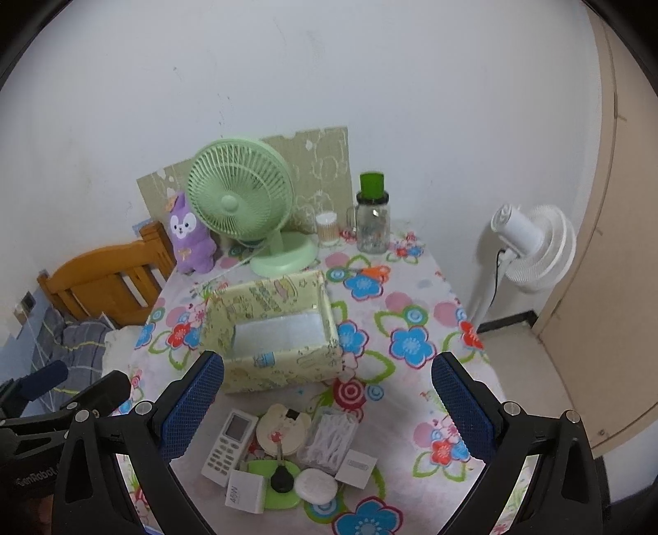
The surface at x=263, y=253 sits 24.2 in from the camera.
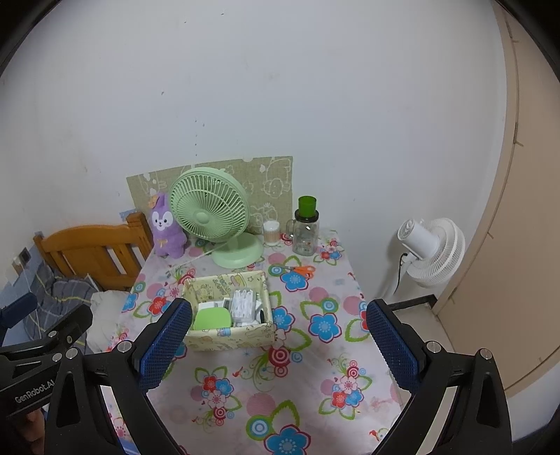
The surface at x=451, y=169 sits 26.5 in from the camera.
